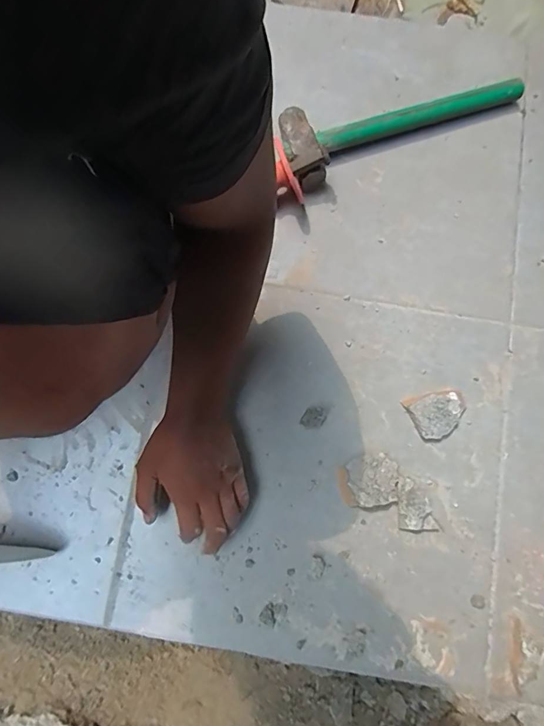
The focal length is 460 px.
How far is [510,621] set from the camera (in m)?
0.493

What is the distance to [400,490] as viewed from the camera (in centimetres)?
50.4

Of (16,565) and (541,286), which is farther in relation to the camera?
(541,286)

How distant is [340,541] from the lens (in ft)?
1.658

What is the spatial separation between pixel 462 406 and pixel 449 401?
0.061ft

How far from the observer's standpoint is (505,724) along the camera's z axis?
1.663 feet

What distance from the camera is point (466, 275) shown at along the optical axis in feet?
1.841

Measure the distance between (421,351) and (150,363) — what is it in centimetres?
31.9

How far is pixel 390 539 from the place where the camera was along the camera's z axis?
507 millimetres

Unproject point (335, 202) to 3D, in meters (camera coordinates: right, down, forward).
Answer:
(0.079, -0.201, 0.572)

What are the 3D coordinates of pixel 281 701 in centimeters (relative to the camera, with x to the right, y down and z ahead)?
(1.1, 39.4, 54.0)

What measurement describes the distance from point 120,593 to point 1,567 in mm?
132

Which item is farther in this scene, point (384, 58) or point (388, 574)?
point (384, 58)

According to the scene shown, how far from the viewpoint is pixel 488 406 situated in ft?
1.759

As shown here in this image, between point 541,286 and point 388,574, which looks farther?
point 541,286

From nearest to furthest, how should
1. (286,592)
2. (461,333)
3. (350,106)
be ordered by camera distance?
(286,592)
(461,333)
(350,106)

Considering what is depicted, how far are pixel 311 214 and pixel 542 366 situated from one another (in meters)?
0.332

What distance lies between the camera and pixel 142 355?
248 millimetres

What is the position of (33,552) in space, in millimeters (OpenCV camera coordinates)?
(-255, 202, 491)

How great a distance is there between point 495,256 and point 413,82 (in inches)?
10.36

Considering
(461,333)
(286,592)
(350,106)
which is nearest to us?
(286,592)

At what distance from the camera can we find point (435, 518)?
0.511 meters

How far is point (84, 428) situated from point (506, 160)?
618 mm
